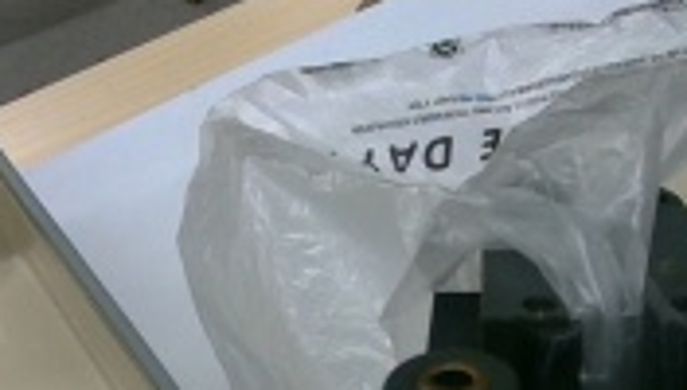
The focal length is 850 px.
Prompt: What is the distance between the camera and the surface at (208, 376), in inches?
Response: 13.9 inches.

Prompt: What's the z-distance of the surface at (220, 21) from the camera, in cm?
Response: Roughly 59.2 centimeters.

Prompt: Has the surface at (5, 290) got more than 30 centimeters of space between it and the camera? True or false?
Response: True

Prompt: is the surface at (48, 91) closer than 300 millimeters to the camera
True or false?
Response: False

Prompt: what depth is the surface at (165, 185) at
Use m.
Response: The surface at (165, 185) sits about 0.443 meters away.

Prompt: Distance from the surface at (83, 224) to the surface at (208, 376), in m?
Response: Estimated: 0.118 meters.

